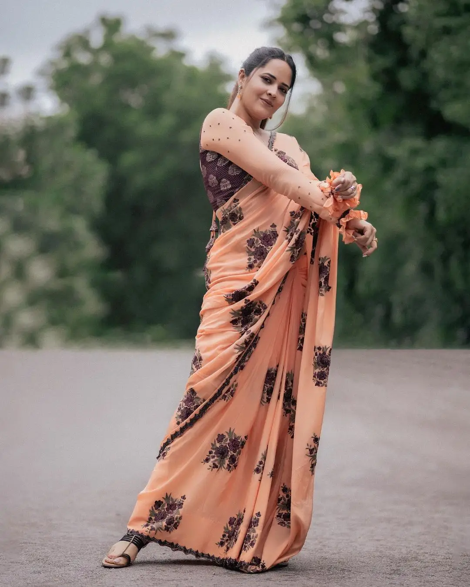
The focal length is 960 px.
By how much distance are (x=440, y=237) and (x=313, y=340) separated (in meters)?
13.7

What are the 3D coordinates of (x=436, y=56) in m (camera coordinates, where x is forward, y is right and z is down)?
(14.70, 3.08, -3.62)

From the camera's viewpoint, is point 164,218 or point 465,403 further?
point 164,218

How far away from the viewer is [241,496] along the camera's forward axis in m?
3.38

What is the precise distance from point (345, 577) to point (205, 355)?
2.91 ft

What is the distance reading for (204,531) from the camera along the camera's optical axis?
331cm

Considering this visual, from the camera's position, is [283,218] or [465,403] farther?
[465,403]

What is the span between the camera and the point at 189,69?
37.3 meters

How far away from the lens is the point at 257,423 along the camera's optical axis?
3.41 metres

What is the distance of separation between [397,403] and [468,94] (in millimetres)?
6890

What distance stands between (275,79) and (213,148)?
0.33 m

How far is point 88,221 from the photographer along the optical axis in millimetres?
32500

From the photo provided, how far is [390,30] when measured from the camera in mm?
16547

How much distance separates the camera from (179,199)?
34.6m

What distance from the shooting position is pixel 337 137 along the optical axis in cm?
1858

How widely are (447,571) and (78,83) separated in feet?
111

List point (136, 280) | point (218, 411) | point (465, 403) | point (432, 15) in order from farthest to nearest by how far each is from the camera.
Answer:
1. point (136, 280)
2. point (432, 15)
3. point (465, 403)
4. point (218, 411)

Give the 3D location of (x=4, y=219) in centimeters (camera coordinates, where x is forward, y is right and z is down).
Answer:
(2592, -622, -199)

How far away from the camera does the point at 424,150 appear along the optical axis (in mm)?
15531

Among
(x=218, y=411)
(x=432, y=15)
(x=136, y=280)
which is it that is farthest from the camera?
(x=136, y=280)

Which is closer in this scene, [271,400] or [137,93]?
[271,400]

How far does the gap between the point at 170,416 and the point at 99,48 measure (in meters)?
29.7

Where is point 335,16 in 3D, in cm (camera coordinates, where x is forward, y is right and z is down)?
(1712, 178, -493)
